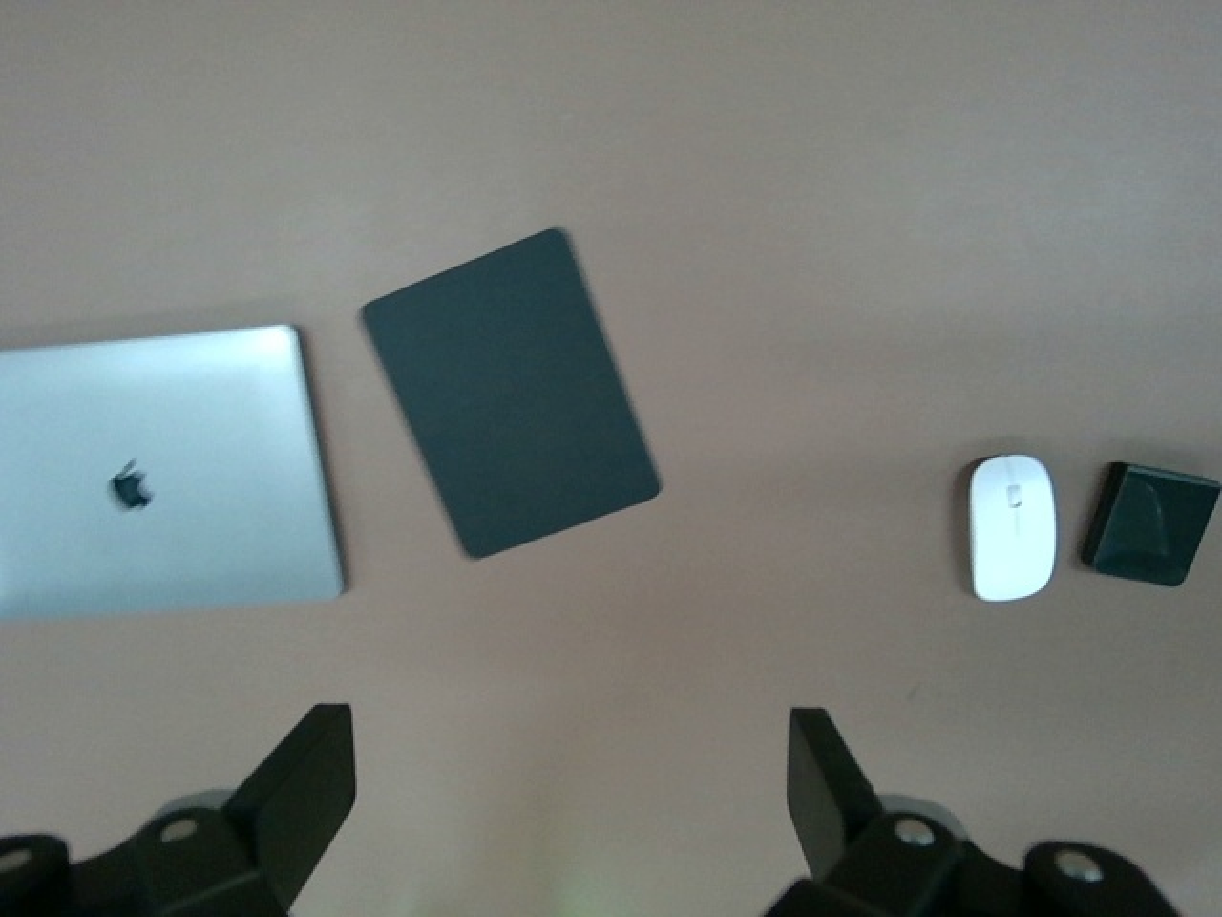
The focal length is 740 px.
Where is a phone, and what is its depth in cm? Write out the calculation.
Location: (1152, 526)
Edges: (1130, 580), (1168, 470)
Span in the image = sqrt((1168 - 1130)^2 + (580 - 470)^2) = 116 px
Physical span ≈ 8.6 cm
Depth = focal length * physical span / span in the image = 740 * 8.6 / 116 = 54.9 cm
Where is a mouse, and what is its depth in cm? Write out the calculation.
Location: (1011, 528)
Edges: (1012, 455), (1012, 600)
Span in the image = 600 - 455 = 145 px
Physical span ≈ 11.1 cm
Depth = focal length * physical span / span in the image = 740 * 11.1 / 145 = 56.6 cm
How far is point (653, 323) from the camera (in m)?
0.531
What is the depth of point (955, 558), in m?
0.565
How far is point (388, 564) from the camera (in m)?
0.581
